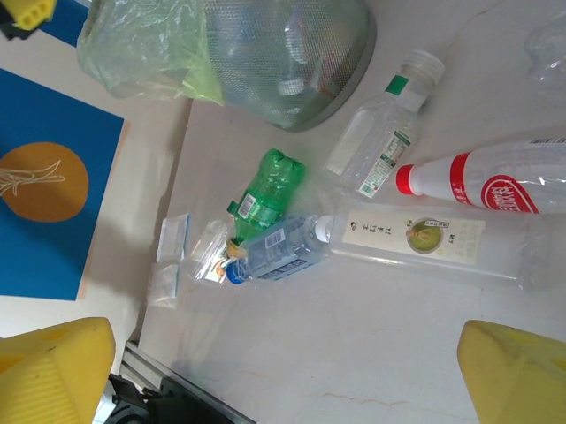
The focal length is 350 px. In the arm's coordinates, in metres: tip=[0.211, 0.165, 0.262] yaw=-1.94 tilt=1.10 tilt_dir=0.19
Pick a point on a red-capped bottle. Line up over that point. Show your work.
Red-capped bottle: at (495, 181)
Spot straight below the gripper: (528, 348)
Error right in the image ≈ 0.017 m (measured parallel to the ground, though from here the point appears left of the landing spot)
Error up in the image ≈ 0.114 m
Image right, in the arm's axes = (cos(yaw), sin(yaw)) = (cos(-1.94), sin(-1.94)) = (-0.361, -0.933)
Image up, in the arm's axes = (-sin(yaw), cos(yaw)) = (0.933, -0.361)
Move = error right × image right + error up × image up = 0.017 × (-0.361, -0.933) + 0.114 × (0.933, -0.361) = (0.100, -0.057) m
New position = tip + move = (0.211, 0.165) + (0.100, -0.057) = (0.311, 0.108) m
Distance to move = √(0.100² + (-0.057)²) = 0.115 m
Lined up to begin with (within 0.02 m)? 0.115 ≥ 0.02, so no
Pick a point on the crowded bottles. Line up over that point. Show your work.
Crowded bottles: at (275, 248)
Spot straight below the gripper: (528, 348)
Error right in the image ≈ -0.216 m
Error up in the image ≈ 0.109 m
Image right, in the arm's axes = (cos(yaw), sin(yaw)) = (cos(-1.94), sin(-1.94)) = (-0.361, -0.933)
Image up, in the arm's axes = (-sin(yaw), cos(yaw)) = (0.933, -0.361)
Move = error right × image right + error up × image up = -0.216 × (-0.361, -0.933) + 0.109 × (0.933, -0.361) = (0.180, 0.162) m
New position = tip + move = (0.211, 0.165) + (0.180, 0.162) = (0.391, 0.327) m
Distance to move = √(0.180² + 0.162²) = 0.242 m
Lined up to begin with (within 0.02 m)? 0.242 ≥ 0.02, so no
